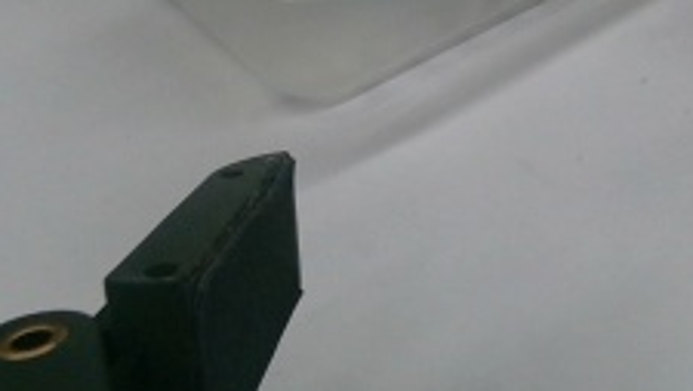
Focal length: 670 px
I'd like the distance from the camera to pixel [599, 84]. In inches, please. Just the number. 9.5
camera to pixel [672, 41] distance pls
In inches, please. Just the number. 10.2
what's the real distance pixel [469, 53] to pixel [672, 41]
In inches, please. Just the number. 3.4
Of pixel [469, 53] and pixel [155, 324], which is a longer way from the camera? pixel [469, 53]
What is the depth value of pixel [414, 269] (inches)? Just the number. 7.5
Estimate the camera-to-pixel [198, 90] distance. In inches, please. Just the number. 10.0
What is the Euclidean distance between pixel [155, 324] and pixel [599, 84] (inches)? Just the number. 8.4
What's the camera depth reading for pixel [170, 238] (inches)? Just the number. 3.1
